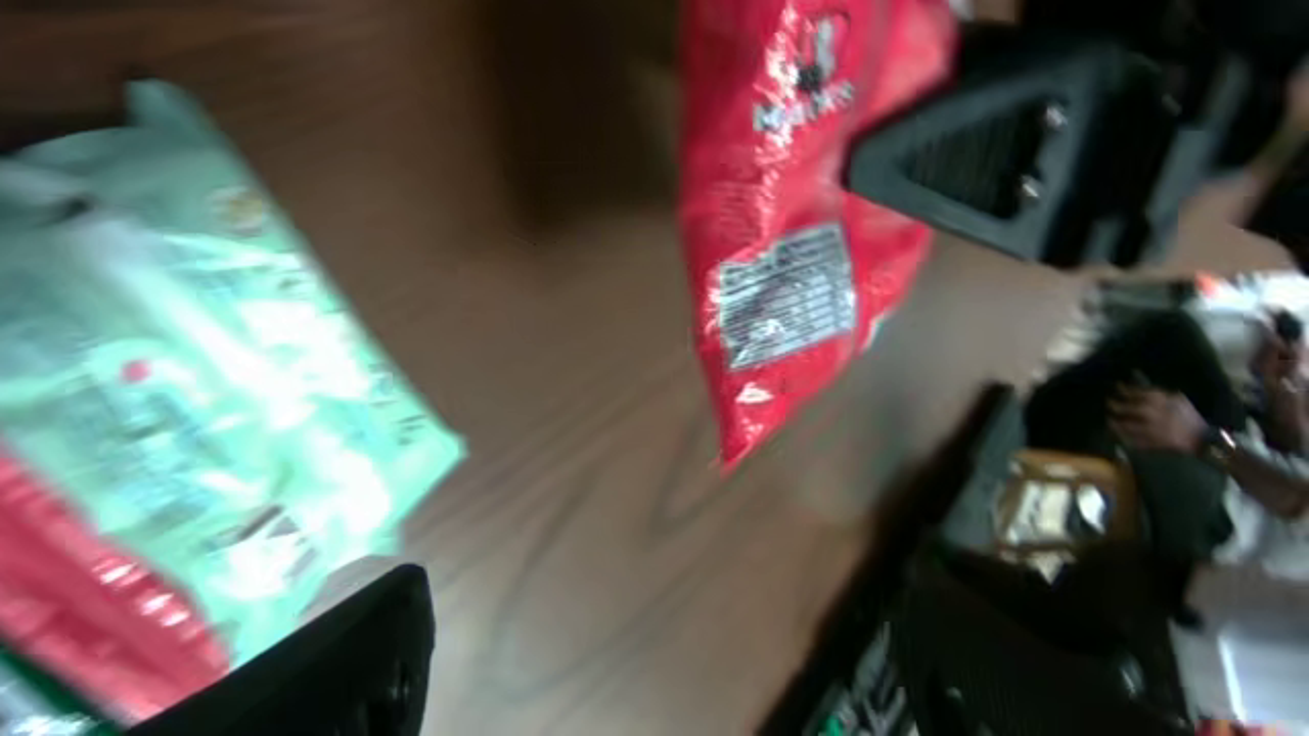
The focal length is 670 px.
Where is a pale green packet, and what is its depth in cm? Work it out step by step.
Location: (211, 409)
Edge pixels: (14, 160), (332, 568)
Apparent span = √((332 − 14)² + (568 − 160)²) = 517 px
Physical span ≈ 12.2 cm
Depth = focal length × physical span ÷ apparent span = 670 × 12.2 ÷ 517 = 15.8 cm
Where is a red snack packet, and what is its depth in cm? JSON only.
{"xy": [802, 68], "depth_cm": 15.0}
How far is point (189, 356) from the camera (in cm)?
15.7
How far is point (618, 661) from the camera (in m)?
0.29
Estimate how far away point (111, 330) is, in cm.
14.5
